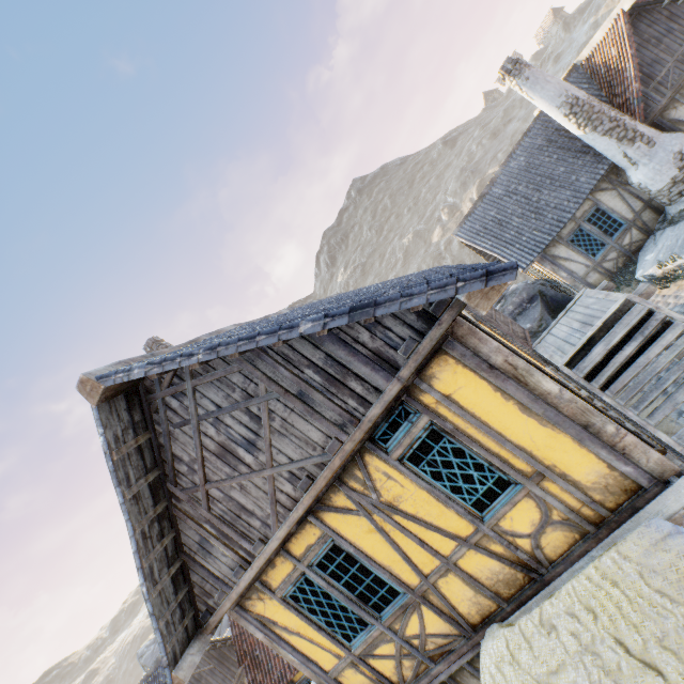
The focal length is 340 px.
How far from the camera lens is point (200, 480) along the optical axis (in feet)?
15.4

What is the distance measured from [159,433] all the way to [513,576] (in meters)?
5.01

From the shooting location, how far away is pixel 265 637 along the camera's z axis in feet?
18.0

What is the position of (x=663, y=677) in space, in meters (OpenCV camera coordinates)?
(2.51, 2.62, 2.68)

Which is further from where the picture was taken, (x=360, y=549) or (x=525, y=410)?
(x=360, y=549)

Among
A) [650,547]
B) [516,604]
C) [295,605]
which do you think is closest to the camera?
[650,547]

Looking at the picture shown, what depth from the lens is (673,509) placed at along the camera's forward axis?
11.3 feet

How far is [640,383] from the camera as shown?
18.9 feet

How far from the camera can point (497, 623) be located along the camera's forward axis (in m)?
4.43

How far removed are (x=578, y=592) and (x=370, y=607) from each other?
2.71 meters

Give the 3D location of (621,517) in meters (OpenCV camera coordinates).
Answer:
(3.15, 1.98, 3.85)

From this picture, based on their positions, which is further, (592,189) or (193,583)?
(592,189)

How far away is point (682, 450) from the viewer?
16.6 feet

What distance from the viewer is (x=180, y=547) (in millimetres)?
5051

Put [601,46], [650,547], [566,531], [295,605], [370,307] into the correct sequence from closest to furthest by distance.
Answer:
[370,307] < [650,547] < [566,531] < [295,605] < [601,46]

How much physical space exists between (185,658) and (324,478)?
11.8 ft

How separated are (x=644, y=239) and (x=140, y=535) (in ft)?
56.4

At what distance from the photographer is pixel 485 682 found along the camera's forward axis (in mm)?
3963

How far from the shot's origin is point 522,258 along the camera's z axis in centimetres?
1338

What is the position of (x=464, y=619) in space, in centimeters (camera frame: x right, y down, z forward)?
(165, 374, 461)

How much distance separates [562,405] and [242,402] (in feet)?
12.3

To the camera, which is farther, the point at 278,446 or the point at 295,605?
the point at 295,605

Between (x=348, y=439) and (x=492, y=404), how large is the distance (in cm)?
171
